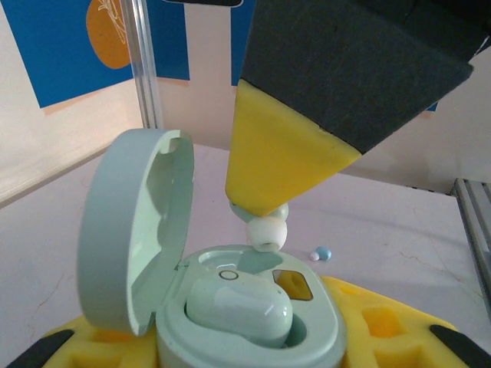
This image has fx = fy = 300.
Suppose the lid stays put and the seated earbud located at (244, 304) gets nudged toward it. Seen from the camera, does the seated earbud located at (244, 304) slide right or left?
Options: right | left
left
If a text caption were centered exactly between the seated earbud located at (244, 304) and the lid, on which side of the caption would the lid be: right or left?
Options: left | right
left
